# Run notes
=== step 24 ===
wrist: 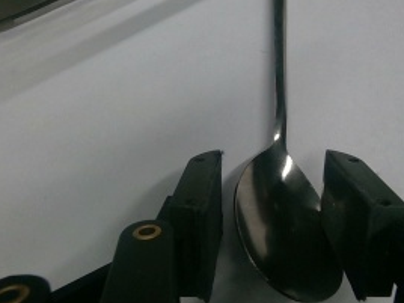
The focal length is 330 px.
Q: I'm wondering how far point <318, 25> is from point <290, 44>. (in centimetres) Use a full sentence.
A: The segment joining point <290, 44> and point <318, 25> has a length of 1.9 cm.
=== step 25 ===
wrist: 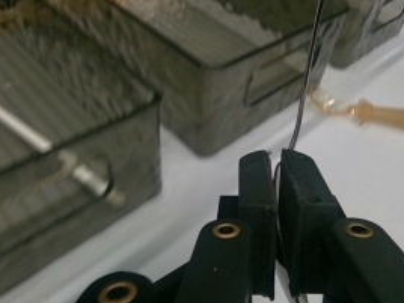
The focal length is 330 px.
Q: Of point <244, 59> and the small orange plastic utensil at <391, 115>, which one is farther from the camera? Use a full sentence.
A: Of the small orange plastic utensil at <391, 115> and point <244, 59>, the one with the larger depth is the small orange plastic utensil at <391, 115>.
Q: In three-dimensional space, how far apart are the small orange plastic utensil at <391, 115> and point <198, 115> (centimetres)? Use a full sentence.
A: Between the small orange plastic utensil at <391, 115> and point <198, 115>, the distance is 17.5 cm.
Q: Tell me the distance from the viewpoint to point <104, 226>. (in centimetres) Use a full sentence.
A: As far as I can tell, point <104, 226> is 19.5 cm from the camera.
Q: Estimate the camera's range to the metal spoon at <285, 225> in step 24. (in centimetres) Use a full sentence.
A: The distance between the lens and the metal spoon at <285, 225> in step 24 is 9.1 cm.
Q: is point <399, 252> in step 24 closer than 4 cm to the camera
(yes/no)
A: No
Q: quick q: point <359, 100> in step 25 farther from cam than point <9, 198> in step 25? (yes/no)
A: Yes
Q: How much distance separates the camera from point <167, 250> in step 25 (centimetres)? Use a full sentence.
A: The depth of point <167, 250> in step 25 is 19.2 cm.
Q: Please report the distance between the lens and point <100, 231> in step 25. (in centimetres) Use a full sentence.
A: Point <100, 231> in step 25 sits 19.5 cm from the camera.
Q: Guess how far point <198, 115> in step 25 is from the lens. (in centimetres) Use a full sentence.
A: The camera depth at point <198, 115> in step 25 is 21.1 cm.
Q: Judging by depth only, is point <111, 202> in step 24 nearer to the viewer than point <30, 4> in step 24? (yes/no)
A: Yes
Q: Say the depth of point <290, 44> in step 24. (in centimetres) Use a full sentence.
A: The range from the camera to point <290, 44> in step 24 is 14.1 cm.
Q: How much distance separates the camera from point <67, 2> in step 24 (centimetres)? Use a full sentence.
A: Measured from the camera, point <67, 2> in step 24 is 15.2 cm away.
